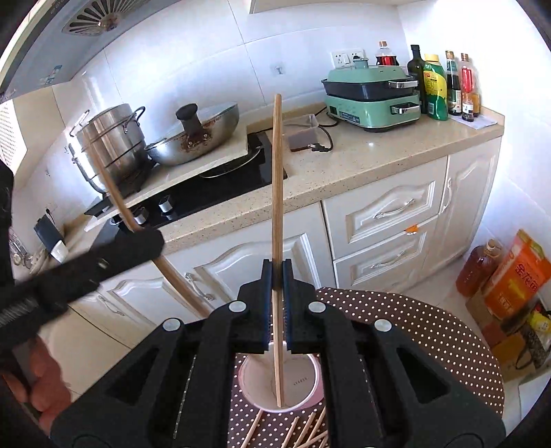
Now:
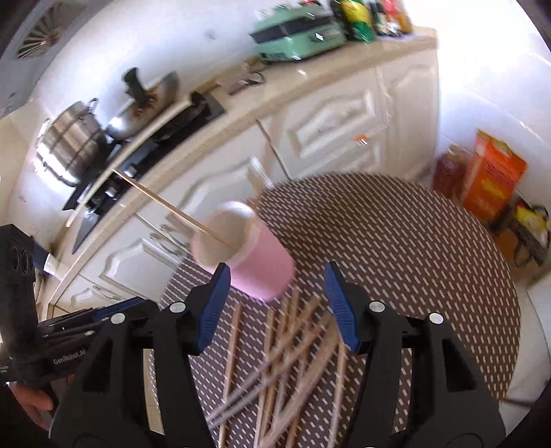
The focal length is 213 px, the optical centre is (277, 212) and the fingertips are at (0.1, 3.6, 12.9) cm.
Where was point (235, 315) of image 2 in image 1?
[255, 420]
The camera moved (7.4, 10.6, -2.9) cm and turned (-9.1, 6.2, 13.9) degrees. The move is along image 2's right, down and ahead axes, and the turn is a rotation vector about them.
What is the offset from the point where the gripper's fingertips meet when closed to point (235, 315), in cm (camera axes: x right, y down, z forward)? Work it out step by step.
In image 1: (255, 420)
Lens distortion: too large to triangulate
Depth by eye: about 27.4 cm
Right of the camera: about -5.9 cm
Down from the camera: about 14.6 cm
From the fingertips = (right, down, depth) - fingertips = (-5.9, 14.6, 27.4) - (0.1, 3.6, 12.9) = (-6.0, 11.0, 14.5) cm
Between the fingers? no
